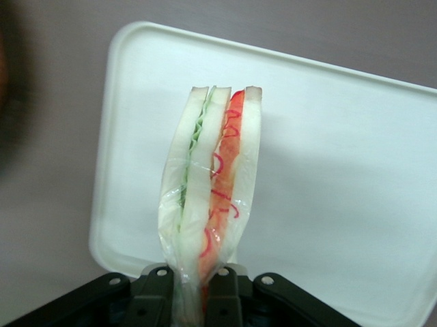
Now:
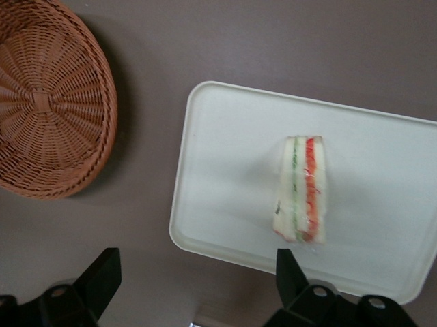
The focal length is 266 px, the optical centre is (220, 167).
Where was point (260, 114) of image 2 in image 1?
[222, 78]
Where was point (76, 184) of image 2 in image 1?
out of view
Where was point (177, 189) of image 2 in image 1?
[102, 186]
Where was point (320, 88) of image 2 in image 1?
[310, 41]
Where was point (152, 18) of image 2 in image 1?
out of view
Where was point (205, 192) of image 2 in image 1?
[143, 192]
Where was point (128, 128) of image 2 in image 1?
[23, 94]
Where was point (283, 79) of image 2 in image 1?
[257, 25]
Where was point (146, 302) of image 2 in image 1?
out of view
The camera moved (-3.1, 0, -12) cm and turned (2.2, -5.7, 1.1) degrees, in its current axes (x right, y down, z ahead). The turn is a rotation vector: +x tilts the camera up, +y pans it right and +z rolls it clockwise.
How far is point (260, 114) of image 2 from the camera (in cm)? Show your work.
Same point in image 1: (222, 78)
Lens distortion: small
With the camera's turn undone = (222, 78) rotated by (-2.2, 5.7, -1.1) degrees = (247, 89)
Disparity in y = 89 - 114 = -25 px
Pixels from centre = 89 - 167 = -78 px
Depth = (focal length * move down - pixels from centre * move ahead) / disparity = (266 * 0 - (-78) * (-12)) / (-25) = (0 - 936) / (-25) = -936 / (-25) = 37.4 cm
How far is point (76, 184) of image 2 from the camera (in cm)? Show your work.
Same point in image 1: out of view, so can't triangulate
Depth by eye ≈ 38.7 cm
